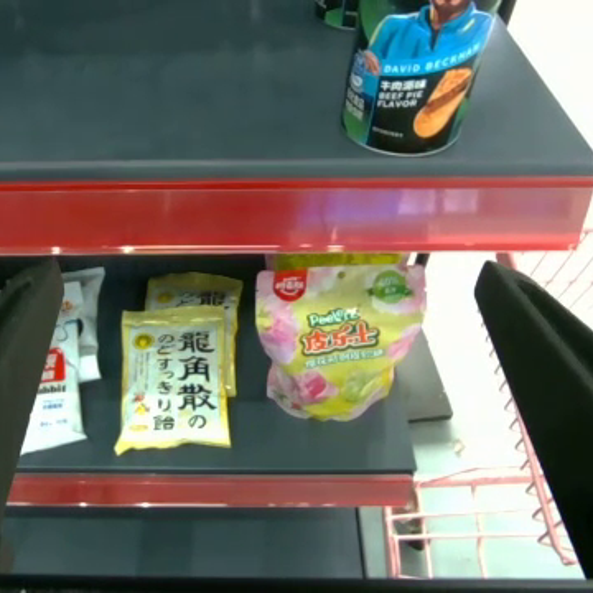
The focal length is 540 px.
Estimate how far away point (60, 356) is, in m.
0.707
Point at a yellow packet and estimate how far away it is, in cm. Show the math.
Position in the image: (173, 353)
Edges: (167, 311), (173, 447)
Apparent size = sqrt((173 - 167)**2 + (447 - 311)**2) = 136 px
Actual size ~ 18.9 cm
Distance = focal length * actual size / apparent size = 540 * 18.9 / 136 = 75.0 cm
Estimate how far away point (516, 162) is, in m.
0.291
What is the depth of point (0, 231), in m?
0.299
